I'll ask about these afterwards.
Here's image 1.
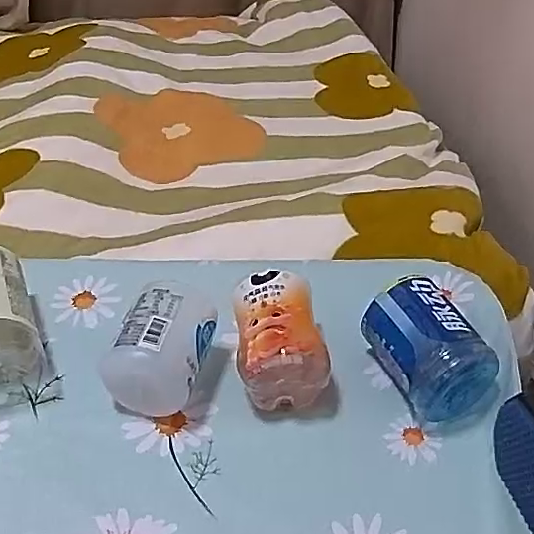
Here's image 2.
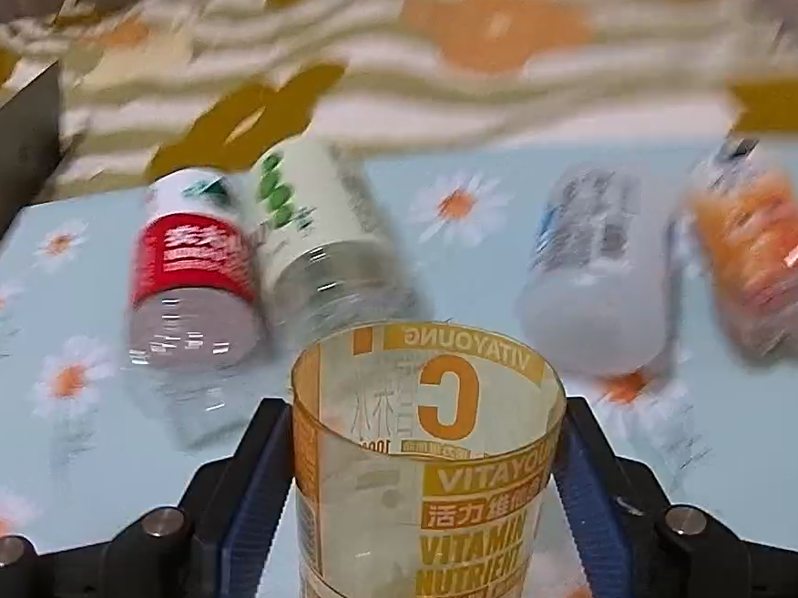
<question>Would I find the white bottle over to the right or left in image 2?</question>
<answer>Right</answer>
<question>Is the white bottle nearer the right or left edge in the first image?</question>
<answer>Left</answer>
